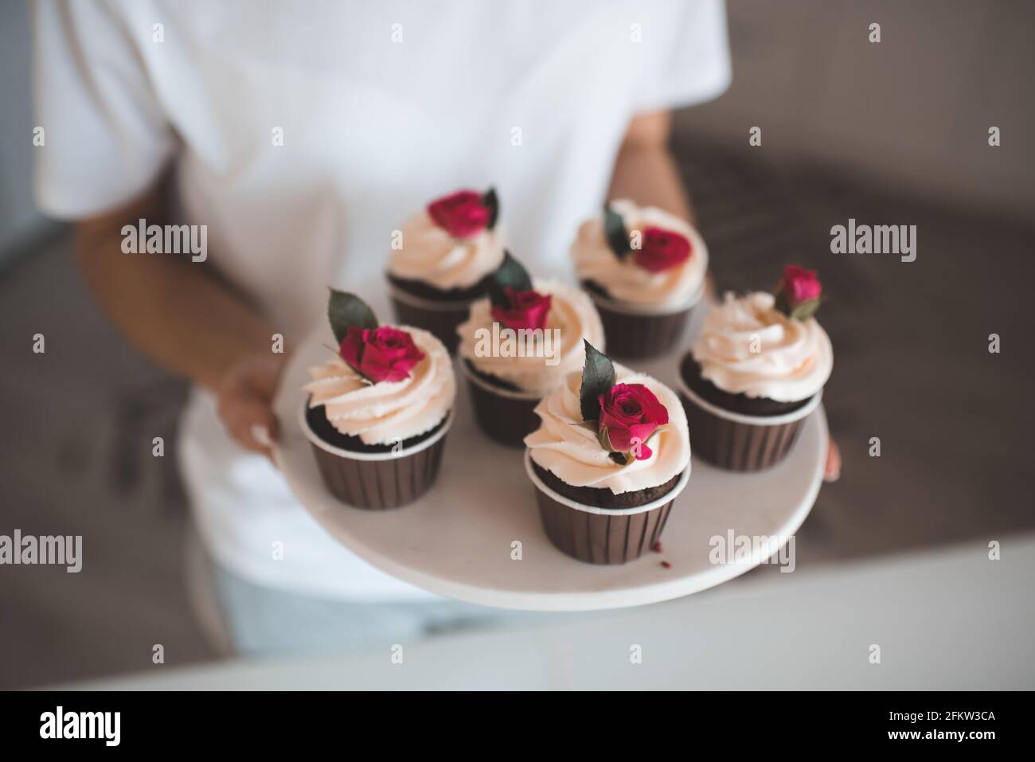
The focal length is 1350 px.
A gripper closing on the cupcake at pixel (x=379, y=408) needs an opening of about 7cm.
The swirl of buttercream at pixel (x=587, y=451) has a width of 7cm.
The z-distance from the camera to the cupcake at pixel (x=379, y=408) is 65cm.
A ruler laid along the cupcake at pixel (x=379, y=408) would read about 10cm.
